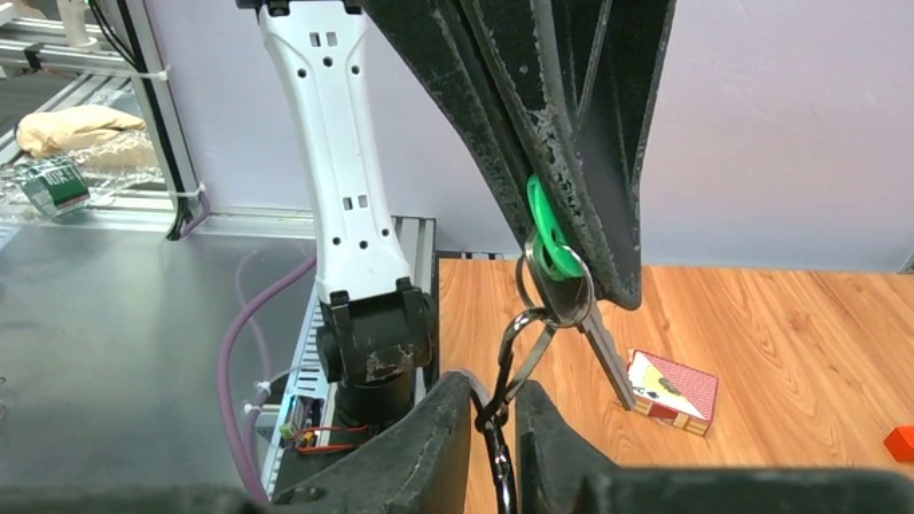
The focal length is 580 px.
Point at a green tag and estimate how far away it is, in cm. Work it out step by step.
Position in the image: (54, 184)
Edges: (42, 158), (65, 212)
Apparent size = √((65 − 42)² + (212 − 158)²) = 59 px
Physical size ≈ 6.4 cm
Distance = focal length × physical size / apparent size = 580 × 6.4 / 59 = 62.9 cm
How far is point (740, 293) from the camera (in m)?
0.718
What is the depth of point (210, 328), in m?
0.575
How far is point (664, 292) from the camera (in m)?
0.703
